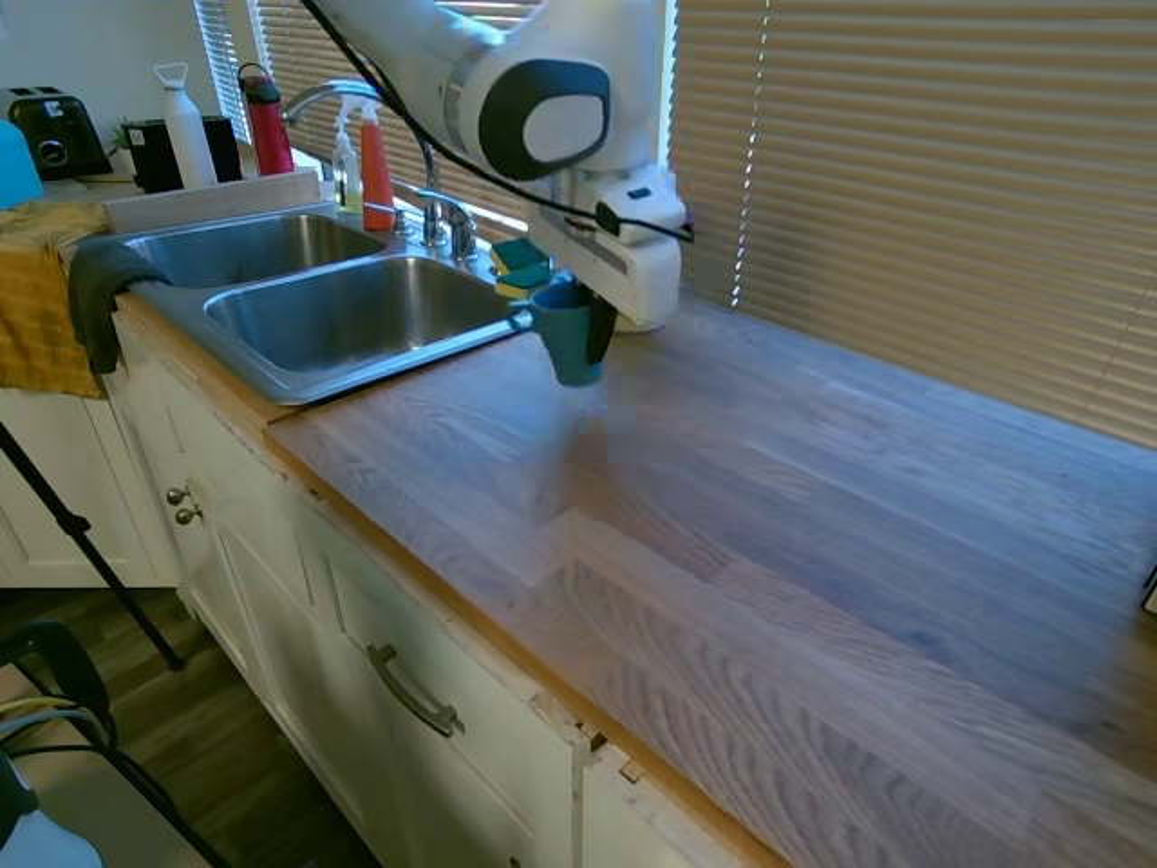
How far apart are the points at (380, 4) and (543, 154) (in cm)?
15.5
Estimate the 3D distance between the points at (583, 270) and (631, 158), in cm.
12.6
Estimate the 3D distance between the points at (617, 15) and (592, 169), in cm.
11.2
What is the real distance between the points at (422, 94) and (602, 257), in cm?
19.9
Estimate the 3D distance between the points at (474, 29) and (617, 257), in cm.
20.7
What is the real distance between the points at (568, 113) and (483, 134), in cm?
6.2
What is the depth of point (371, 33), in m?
0.510
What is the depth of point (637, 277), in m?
0.600
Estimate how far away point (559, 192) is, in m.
0.607
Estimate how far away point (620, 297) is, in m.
0.637
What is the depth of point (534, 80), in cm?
47.8
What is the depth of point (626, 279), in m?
0.619
